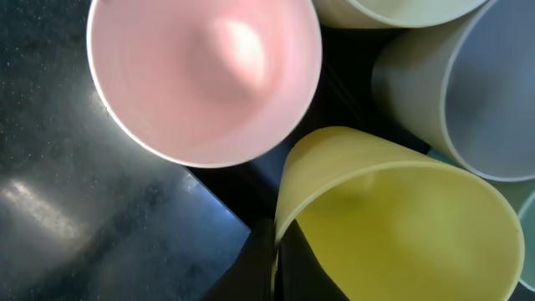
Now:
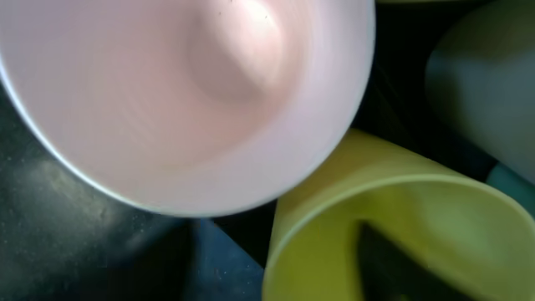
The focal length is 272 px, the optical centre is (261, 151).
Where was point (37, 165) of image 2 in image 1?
[54, 162]
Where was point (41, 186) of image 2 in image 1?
[56, 180]
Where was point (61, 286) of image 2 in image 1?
on the gripper
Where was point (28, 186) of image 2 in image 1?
[45, 180]
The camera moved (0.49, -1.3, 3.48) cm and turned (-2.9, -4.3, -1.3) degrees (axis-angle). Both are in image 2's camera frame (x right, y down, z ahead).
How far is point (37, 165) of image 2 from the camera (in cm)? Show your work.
Match in image 1: (54, 162)
Lens distortion: small
With the camera's turn undone = (54, 162) rotated by (2.9, 4.3, 1.3) degrees = (85, 144)
Parallax in x = 85 − 37 = 48 px
Pixels from centre = 85 − 261 = -176 px
Depth = (focal length × move right − pixels from centre × move ahead) ÷ parallax = (272 × 0.49 − (-176) × 3.48) ÷ 48 = (133.28 − (-612.48)) ÷ 48 = 745.76 ÷ 48 = 15.5 cm
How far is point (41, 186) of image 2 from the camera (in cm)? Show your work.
Match in image 1: (56, 180)
Lens distortion: small
With the camera's turn undone = (56, 180) rotated by (2.9, 4.3, 1.3) degrees = (87, 161)
Parallax in x = 87 − 41 = 46 px
Pixels from centre = 87 − 261 = -174 px
Depth = (focal length × move right − pixels from centre × move ahead) ÷ parallax = (272 × 0.49 − (-174) × 3.48) ÷ 46 = (133.28 − (-605.52)) ÷ 46 = 738.8 ÷ 46 = 16.1 cm
